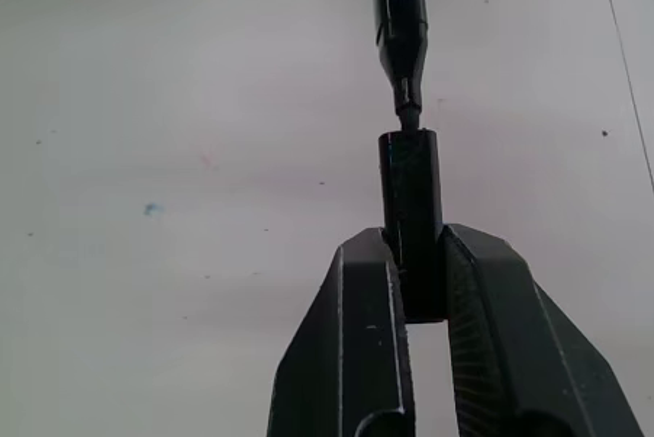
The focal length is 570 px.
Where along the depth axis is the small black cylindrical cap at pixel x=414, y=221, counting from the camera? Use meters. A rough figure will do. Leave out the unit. 0.10
